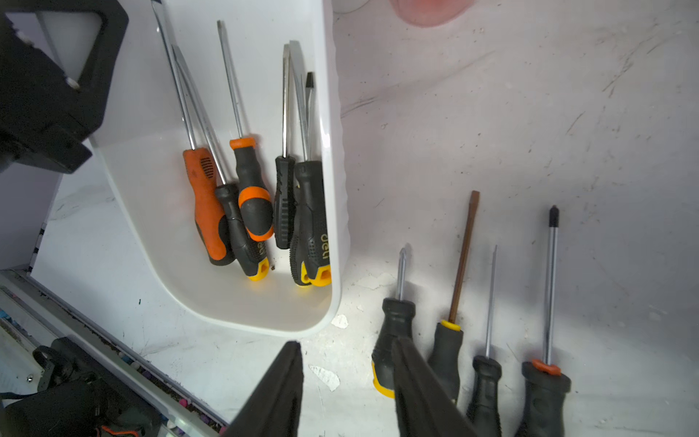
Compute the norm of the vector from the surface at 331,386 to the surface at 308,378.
22 mm.
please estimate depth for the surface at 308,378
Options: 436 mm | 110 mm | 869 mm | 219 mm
219 mm
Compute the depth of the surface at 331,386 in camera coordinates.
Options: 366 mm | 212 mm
212 mm
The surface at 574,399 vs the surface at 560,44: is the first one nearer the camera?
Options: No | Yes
Yes
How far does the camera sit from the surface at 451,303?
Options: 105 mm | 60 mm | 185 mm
185 mm
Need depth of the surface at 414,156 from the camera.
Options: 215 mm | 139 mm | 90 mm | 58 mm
215 mm
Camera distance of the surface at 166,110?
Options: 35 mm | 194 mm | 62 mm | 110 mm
194 mm
